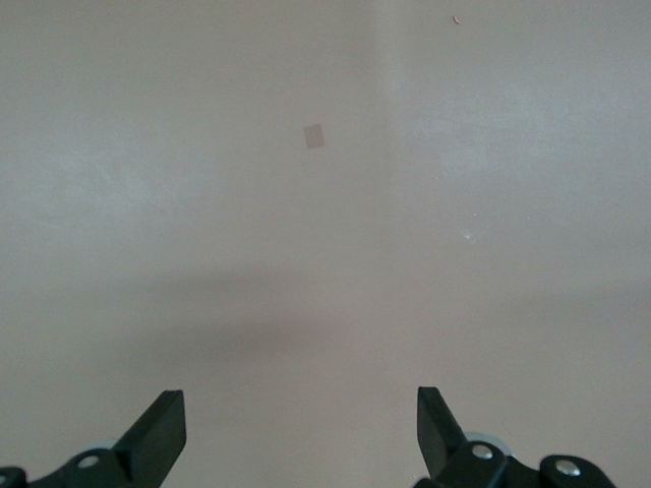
Prompt: ok so point (x=203, y=406) and point (x=467, y=59), which one is further away from the camera in this shot
Response: Point (x=203, y=406).

Prompt: How far is point (x=622, y=183) from where the picture was taken?
Response: 19.9 in.

Prompt: Depth reading at point (x=203, y=346)?
Response: 22.3 in.

Prompt: What distance is point (x=102, y=432) from the camera at?
Response: 23.3 in.

Prompt: how far is it point (x=203, y=346) to point (x=622, y=183)
Response: 23.8 in.

Prompt: How far back from the lens is point (x=110, y=49)?
Response: 20.6 in.

